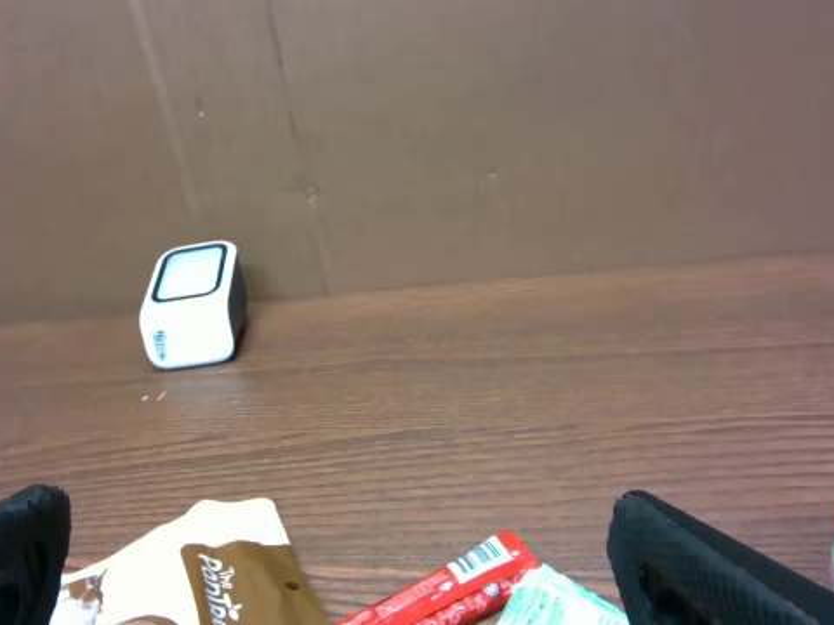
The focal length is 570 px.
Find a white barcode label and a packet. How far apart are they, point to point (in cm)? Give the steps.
White barcode label: at (489, 556), depth ~ 29.0 cm
Packet: at (211, 572), depth ~ 28.5 cm
Gap across the image ~ 14.3 cm
Depth gap = 29.0 - 28.5 = 0.5 cm
Total distance = sqrt(gap across the image**2 + depth gap**2) = sqrt(14.3**2 + 0.5**2) = 14.3 cm
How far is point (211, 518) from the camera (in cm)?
33.3
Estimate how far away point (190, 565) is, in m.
0.286
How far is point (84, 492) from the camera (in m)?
0.413
